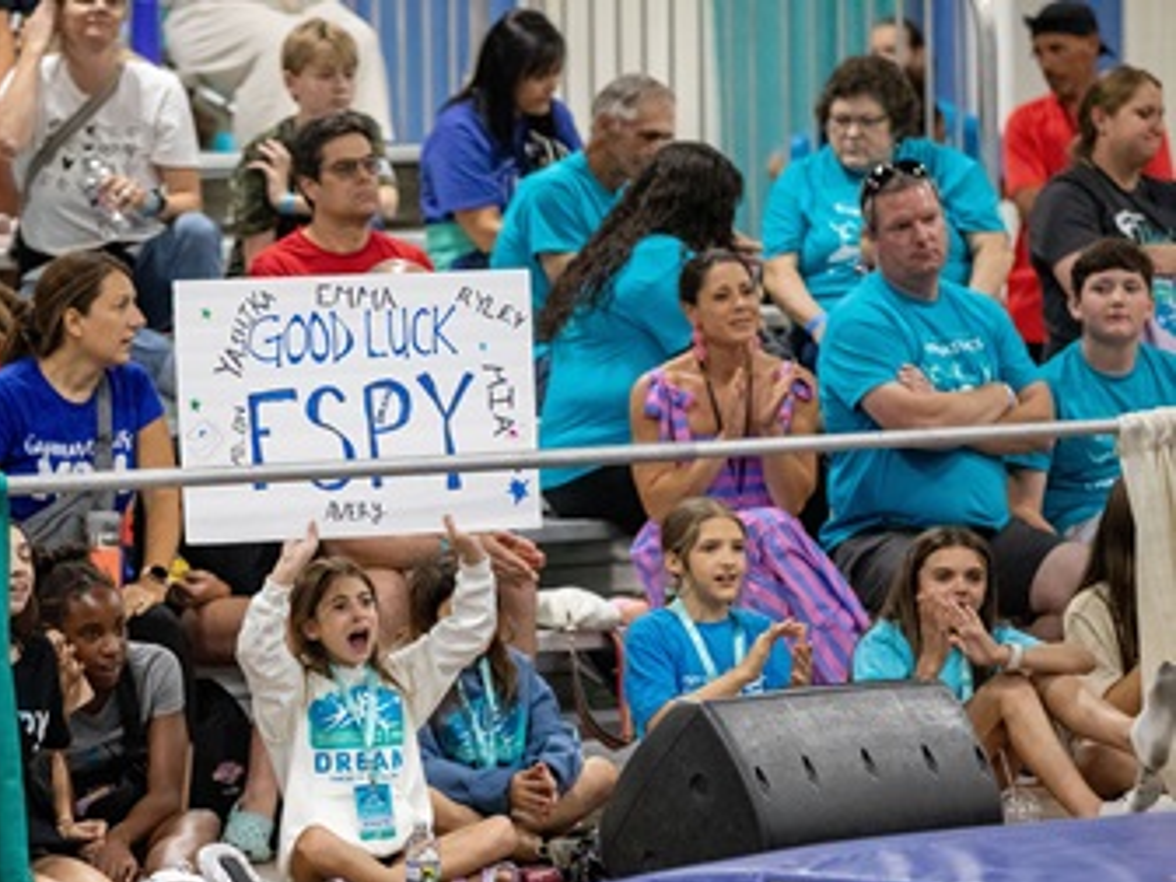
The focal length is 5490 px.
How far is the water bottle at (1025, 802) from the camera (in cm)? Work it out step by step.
Edge pixels: (1023, 775), (1023, 822)
Physical size ≈ 13.0 cm
Size in the image = 822 - 775 = 47 px
Depth = focal length · physical size / size in the image = 5490 · 13.0 / 47 = 1518.5 cm
